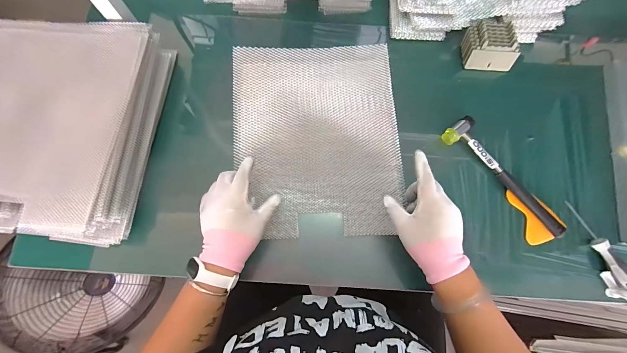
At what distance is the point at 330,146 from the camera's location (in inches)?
19.89

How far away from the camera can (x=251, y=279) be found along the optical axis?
529 millimetres

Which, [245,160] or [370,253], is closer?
[245,160]

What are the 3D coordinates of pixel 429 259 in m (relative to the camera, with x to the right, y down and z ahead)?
(0.156, 0.112, 0.395)

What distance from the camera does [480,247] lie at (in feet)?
2.74

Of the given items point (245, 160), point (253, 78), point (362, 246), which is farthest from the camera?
point (362, 246)

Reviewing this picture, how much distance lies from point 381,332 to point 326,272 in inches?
10.23

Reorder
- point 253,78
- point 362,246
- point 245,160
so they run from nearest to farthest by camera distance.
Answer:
point 245,160
point 253,78
point 362,246

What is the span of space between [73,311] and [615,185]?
1.31 meters

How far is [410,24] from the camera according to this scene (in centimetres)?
55.3

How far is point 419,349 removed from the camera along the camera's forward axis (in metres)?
0.28

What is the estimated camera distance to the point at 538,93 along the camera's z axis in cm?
72.3

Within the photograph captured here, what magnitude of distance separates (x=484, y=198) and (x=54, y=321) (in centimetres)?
124.2

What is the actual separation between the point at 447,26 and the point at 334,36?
24.5cm

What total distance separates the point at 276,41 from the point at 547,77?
0.65m

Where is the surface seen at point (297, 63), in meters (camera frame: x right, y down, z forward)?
(-0.029, -0.201, 0.523)

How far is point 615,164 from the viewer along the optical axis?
0.52 m

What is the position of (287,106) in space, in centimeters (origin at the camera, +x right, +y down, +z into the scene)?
(-4.5, -12.1, 51.0)

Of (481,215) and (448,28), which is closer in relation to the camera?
(448,28)

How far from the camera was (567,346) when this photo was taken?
0.74 meters

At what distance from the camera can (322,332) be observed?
0.30 metres

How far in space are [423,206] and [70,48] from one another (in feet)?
2.02

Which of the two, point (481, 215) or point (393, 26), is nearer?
point (393, 26)
